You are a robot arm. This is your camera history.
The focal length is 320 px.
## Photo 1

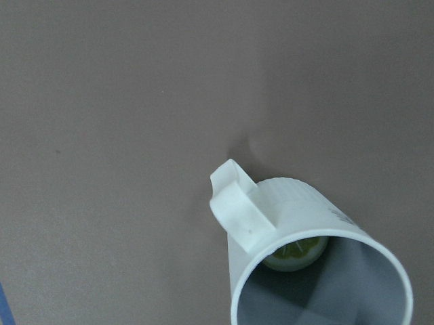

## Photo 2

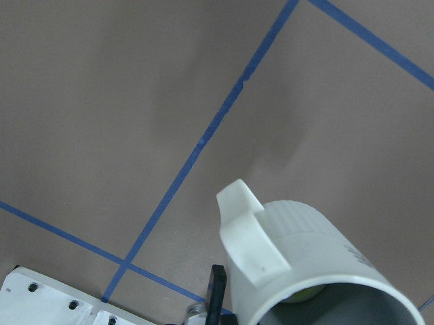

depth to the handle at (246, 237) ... 14.6 cm
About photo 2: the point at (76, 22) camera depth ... 31.9 cm
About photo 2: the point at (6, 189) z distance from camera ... 39.6 cm
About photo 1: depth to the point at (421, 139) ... 22.3 cm
